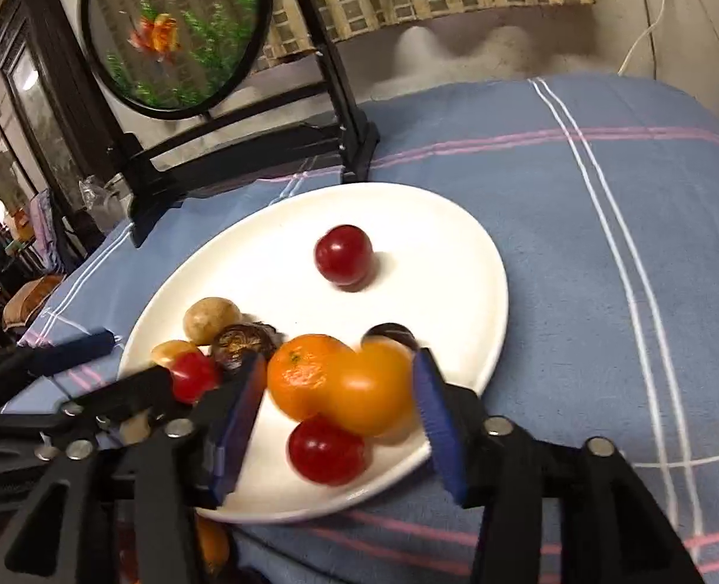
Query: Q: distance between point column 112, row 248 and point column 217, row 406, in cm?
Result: 50.8
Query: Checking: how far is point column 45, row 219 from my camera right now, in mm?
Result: 1319
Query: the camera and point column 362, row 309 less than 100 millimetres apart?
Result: No.
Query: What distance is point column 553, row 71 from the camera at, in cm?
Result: 71.9
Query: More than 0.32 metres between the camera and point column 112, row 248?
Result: Yes.
